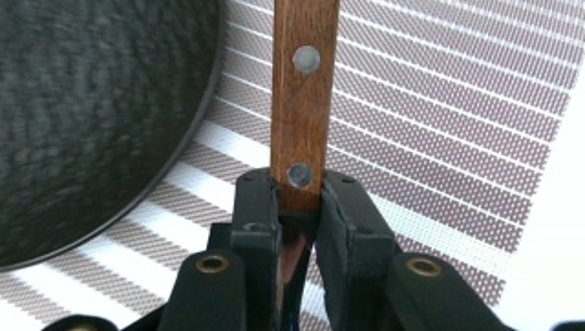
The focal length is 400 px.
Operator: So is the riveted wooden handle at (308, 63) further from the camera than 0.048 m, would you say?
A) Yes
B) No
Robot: A
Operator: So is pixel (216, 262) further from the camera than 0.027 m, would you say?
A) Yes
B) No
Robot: A
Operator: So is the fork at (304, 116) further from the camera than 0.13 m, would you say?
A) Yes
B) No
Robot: B
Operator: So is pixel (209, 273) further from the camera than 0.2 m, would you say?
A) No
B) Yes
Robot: A
